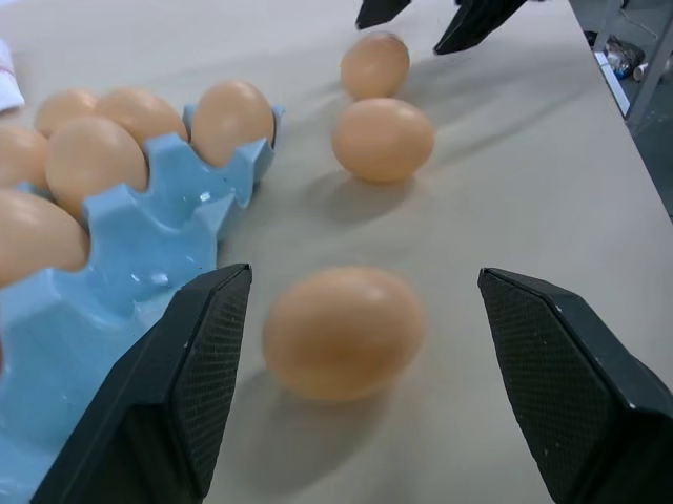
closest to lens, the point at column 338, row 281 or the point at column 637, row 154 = The point at column 338, row 281
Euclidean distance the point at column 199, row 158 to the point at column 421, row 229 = 12.0 centimeters
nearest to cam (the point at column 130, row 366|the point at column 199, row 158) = The point at column 130, row 366
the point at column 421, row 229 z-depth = 19.2 centimeters
